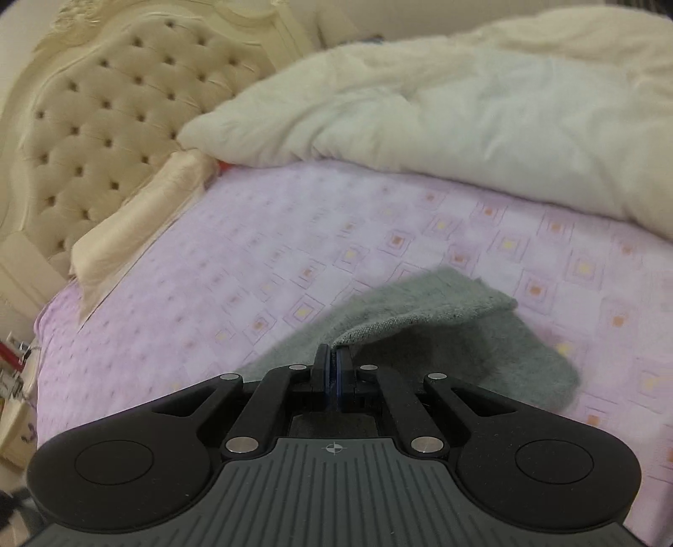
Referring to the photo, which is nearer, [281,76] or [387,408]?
[387,408]

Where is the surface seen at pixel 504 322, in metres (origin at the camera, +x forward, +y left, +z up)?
(0.175, -0.107, -0.026)

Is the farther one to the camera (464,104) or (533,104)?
(464,104)

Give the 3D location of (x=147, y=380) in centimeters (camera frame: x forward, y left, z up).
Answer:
(36.1, 25.7, -13.8)

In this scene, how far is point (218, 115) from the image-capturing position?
81.1 centimetres

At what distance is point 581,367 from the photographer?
0.168 m

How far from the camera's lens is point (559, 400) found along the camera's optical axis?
13.5 cm

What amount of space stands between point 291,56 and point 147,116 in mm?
767

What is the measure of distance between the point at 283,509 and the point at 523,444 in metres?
0.050

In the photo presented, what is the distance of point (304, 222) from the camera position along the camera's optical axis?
460 mm

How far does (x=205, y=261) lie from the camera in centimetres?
51.8

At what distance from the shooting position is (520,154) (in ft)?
0.892

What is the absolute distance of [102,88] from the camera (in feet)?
2.547

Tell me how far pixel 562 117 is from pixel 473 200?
0.157 meters

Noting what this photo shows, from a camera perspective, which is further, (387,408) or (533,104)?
(533,104)

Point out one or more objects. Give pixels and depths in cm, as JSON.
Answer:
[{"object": "cream duvet", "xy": [462, 109], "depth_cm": 34.1}, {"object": "sheet", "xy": [337, 235], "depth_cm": 39.8}, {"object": "tufted cream headboard", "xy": [96, 109], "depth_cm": 79.8}, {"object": "flat pillow", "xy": [126, 235], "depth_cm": 74.1}]

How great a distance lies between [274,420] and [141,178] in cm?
128.9

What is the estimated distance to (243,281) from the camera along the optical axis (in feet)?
1.378
